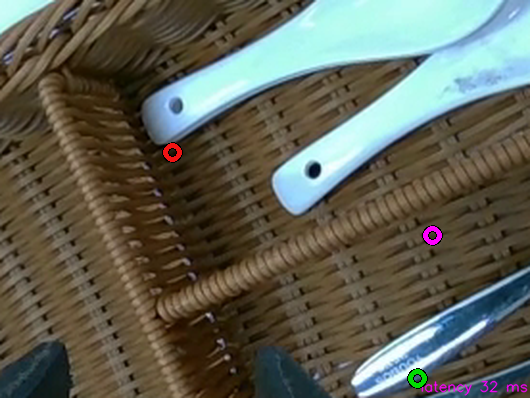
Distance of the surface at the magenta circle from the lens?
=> Around 10.5in
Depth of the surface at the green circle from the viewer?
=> Around 10.4in
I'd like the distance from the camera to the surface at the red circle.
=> Around 11.4in
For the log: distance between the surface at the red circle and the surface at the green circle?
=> Around 4.8in
